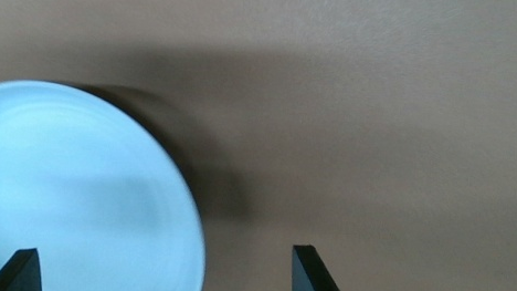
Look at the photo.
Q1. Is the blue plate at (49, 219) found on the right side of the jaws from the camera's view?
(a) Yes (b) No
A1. b

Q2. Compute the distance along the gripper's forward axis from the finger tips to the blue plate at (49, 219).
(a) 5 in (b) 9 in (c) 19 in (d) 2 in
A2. a

